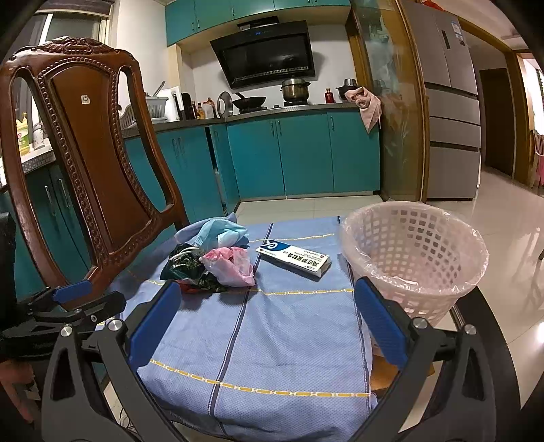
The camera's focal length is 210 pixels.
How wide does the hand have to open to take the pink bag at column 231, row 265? 6.4 centimetres
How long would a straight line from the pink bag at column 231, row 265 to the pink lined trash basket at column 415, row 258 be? 41.6 centimetres
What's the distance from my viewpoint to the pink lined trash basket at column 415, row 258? 40.1 centimetres
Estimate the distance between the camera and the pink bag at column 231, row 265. 27.8 centimetres
